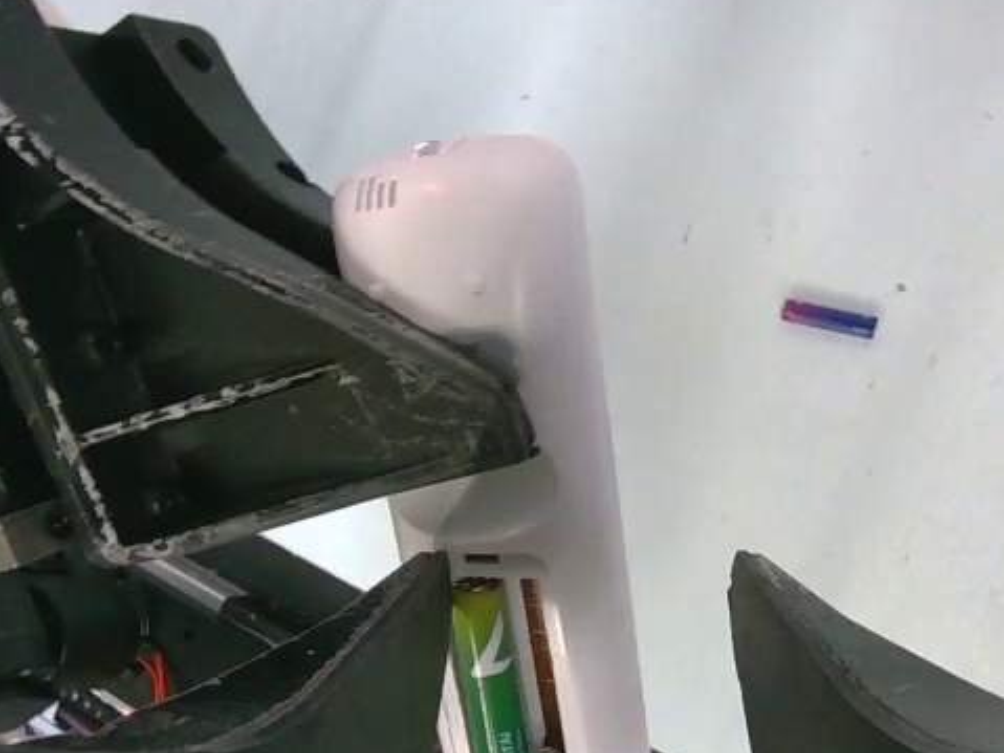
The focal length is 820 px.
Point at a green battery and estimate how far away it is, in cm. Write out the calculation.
Position in the image: (483, 634)
Opposite edges: (462, 691), (518, 683)
Apparent size = √((518 − 462)² + (691 − 683)²) = 57 px
Real size ≈ 1.1 cm
Depth = focal length × real size / apparent size = 820 × 1.1 / 57 = 15.8 cm
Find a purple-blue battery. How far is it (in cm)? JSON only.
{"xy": [803, 313], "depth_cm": 38.6}
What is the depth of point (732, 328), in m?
0.398
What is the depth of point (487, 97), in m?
0.434
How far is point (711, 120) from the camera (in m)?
0.404
